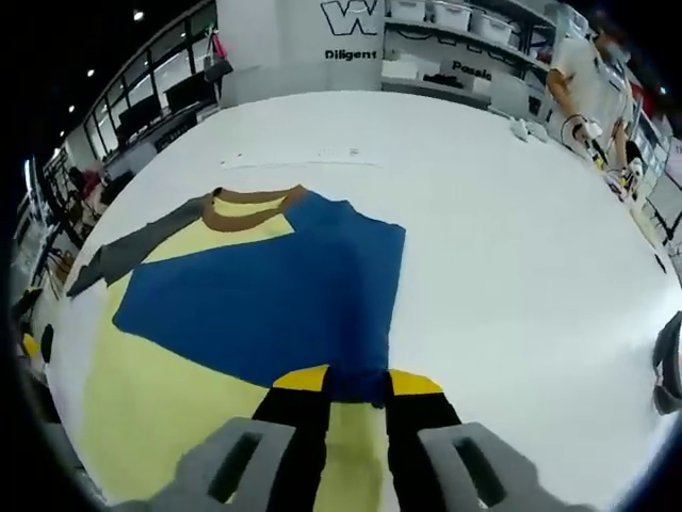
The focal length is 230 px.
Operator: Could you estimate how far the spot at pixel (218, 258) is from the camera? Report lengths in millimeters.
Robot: Roughly 183 millimetres.
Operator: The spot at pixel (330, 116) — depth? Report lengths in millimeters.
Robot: Its depth is about 421 millimetres.
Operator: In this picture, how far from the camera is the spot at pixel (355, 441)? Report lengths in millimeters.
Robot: The spot at pixel (355, 441) sits about 103 millimetres away.
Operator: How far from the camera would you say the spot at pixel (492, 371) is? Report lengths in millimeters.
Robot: About 123 millimetres.
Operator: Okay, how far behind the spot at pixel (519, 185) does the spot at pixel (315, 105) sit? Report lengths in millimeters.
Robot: Looks like 242 millimetres.
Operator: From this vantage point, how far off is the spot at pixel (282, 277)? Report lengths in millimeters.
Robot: Around 168 millimetres.
